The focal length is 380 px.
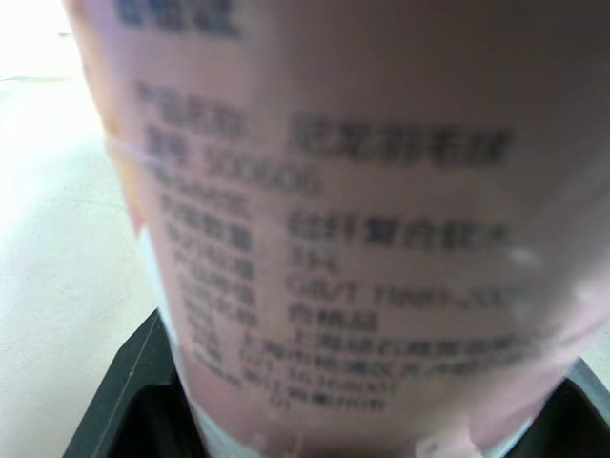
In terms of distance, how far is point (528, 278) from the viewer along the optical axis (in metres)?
0.049

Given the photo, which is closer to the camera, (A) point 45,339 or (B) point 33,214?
(A) point 45,339

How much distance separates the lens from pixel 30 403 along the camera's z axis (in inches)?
3.62

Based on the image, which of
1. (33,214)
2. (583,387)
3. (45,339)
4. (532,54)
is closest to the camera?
(532,54)

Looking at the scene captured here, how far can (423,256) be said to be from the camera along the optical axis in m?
0.046

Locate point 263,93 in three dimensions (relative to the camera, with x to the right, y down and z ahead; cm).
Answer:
(-0.5, -1.5, 4.3)

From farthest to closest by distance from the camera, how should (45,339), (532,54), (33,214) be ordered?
(33,214) > (45,339) > (532,54)

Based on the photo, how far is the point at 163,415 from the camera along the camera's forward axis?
0.064 metres

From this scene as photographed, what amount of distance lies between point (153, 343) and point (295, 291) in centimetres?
3.3

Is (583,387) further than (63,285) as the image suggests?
No

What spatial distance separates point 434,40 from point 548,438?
67 mm

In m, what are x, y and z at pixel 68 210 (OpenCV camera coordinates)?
(-0.088, -0.007, 0.139)

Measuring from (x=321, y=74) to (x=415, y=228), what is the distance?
0.020m

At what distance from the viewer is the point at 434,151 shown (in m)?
0.041

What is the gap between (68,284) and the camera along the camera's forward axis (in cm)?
11.7

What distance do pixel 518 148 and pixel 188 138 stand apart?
0.039 m

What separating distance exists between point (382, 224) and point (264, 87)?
2.1 cm

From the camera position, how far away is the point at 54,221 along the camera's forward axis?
13.4 cm

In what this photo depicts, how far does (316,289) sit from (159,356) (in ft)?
0.112

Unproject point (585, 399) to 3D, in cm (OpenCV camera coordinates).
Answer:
(4.4, 2.7, 5.9)

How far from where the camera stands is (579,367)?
62 mm

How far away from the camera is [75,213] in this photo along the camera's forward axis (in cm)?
13.8

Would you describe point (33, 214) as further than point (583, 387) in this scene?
Yes
